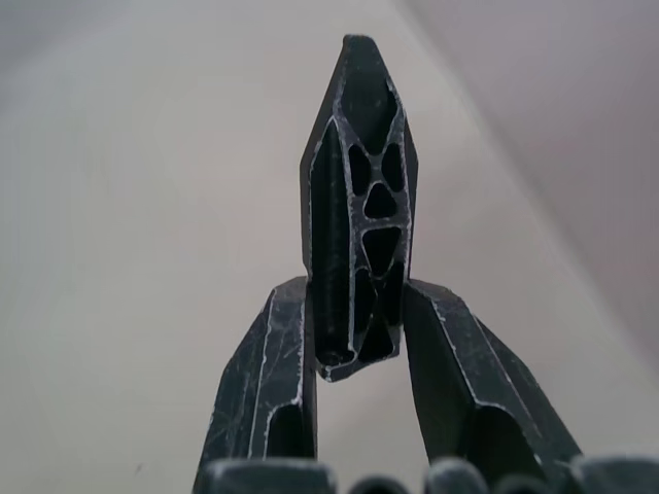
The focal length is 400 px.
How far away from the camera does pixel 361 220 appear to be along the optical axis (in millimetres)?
84

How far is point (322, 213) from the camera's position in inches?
3.39

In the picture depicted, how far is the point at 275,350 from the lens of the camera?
0.067 meters

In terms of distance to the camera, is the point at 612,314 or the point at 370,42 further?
the point at 612,314

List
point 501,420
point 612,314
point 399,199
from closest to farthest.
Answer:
1. point 501,420
2. point 399,199
3. point 612,314

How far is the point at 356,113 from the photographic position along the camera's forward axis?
84 millimetres

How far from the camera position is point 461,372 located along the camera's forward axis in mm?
64

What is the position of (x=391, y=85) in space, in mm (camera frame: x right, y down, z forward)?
(13, -34, 87)

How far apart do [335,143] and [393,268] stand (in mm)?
30

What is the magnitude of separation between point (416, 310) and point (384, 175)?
30 millimetres

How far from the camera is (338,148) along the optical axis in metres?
0.083

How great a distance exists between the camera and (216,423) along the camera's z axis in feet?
0.194

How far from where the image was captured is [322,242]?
0.087m

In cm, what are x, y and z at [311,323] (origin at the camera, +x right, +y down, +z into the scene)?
(-0.4, 1.6, 7.9)

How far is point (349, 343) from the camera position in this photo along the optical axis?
0.090m

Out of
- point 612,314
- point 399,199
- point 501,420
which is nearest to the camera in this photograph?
point 501,420

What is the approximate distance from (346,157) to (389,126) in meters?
0.013

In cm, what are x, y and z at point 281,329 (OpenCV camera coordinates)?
(-0.9, 1.5, 7.2)

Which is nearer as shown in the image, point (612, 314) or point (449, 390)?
point (449, 390)

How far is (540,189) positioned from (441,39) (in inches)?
2.74

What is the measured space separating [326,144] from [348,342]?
1.71 inches

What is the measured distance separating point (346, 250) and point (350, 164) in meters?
0.018

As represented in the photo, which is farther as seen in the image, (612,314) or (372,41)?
(612,314)
